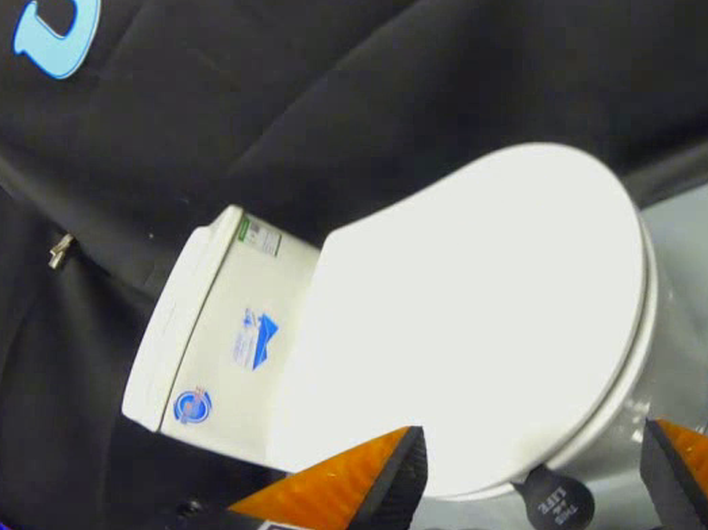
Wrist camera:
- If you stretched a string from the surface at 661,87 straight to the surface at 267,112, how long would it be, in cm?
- 62 centimetres.
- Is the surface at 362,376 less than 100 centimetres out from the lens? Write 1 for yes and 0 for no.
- 1
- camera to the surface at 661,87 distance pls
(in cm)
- 47 centimetres.
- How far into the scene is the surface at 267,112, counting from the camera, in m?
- 0.71 metres.
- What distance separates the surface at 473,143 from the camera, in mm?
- 663 millimetres.
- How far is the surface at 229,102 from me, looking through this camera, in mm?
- 709 millimetres.
